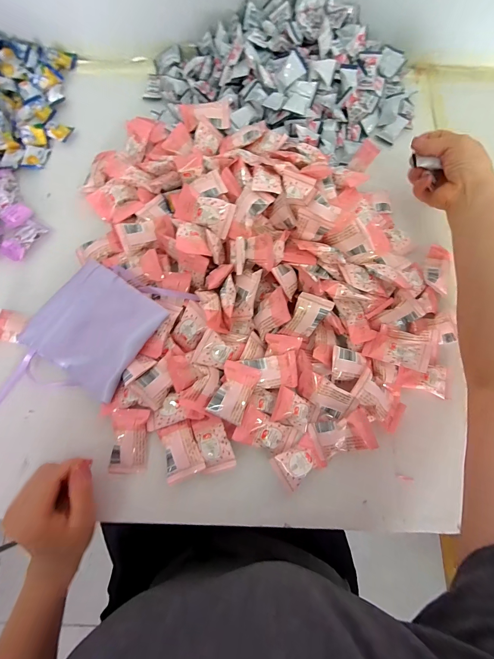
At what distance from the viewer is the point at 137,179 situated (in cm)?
39.0

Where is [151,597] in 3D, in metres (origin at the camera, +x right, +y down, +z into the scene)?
(-0.084, 0.234, 0.267)

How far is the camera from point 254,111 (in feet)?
1.438

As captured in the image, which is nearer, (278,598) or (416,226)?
(278,598)

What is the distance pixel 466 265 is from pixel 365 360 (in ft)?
0.486

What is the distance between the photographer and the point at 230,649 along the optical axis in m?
0.214

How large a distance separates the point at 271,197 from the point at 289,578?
383mm

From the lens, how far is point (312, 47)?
17.19 inches

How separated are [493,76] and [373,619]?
2.474 feet

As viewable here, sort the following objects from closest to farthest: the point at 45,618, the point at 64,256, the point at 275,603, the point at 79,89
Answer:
the point at 275,603 → the point at 45,618 → the point at 64,256 → the point at 79,89

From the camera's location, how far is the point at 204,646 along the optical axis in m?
0.220

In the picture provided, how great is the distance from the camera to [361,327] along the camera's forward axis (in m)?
0.361

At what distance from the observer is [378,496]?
334mm

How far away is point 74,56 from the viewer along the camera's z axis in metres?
0.520

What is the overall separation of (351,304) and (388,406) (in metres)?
0.122

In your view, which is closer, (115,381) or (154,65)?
(115,381)

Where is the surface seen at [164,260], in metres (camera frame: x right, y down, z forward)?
(-0.107, -0.089, 0.397)

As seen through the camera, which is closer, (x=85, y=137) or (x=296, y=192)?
(x=296, y=192)

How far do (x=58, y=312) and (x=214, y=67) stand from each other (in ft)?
1.420

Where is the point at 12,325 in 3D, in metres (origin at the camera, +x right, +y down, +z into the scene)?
(-0.293, -0.005, 0.381)

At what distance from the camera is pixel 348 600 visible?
0.765 feet

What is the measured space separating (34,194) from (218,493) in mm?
479

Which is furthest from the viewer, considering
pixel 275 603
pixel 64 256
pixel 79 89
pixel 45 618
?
pixel 79 89
